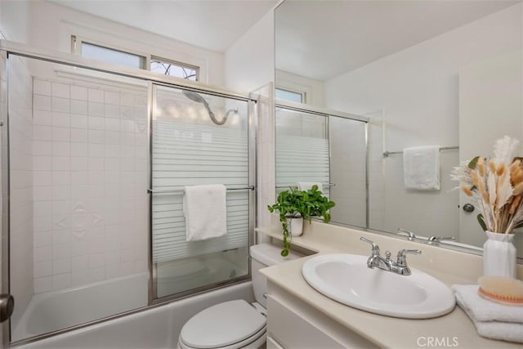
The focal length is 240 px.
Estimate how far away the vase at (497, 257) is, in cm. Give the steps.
Endpoints: (499, 233), (499, 276)
True size ≈ 12.9 cm
Apparent size = 276 - 233 = 43 px
Depth = focal length × true size / apparent size = 240 × 12.9 / 43 = 72.0 cm
